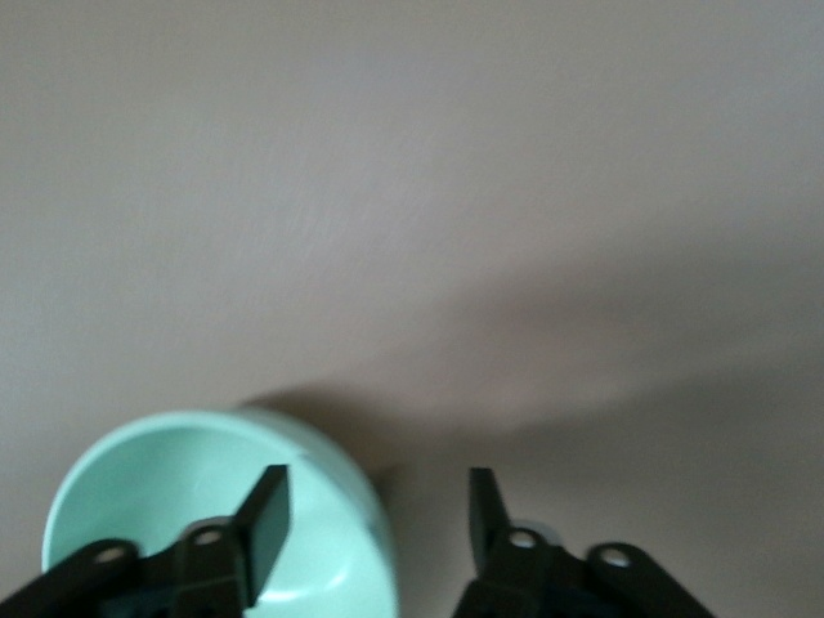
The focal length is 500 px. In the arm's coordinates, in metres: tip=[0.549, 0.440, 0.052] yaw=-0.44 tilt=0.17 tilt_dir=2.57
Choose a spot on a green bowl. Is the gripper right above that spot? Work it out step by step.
Green bowl: at (170, 470)
Going straight down, the gripper lands at: (410, 435)
Gap right in the image ≈ -0.100 m
Gap up in the image ≈ -0.013 m
Image right, in the arm's axes = (cos(yaw), sin(yaw)) = (cos(-0.44), sin(-0.44)) = (0.905, -0.426)
Image up, in the arm's axes = (-sin(yaw), cos(yaw)) = (0.426, 0.905)
Move = gap right × image right + gap up × image up = -0.100 × (0.905, -0.426) + (-0.013) × (0.426, 0.905) = (-0.096, 0.031) m
Target = tip + move = (0.549, 0.440) + (-0.096, 0.031) = (0.453, 0.471) m
Distance to move = √((-0.096)² + 0.031²) = 0.101 m
Lined up (within 0.02 m)? 0.101 ≥ 0.02, so no
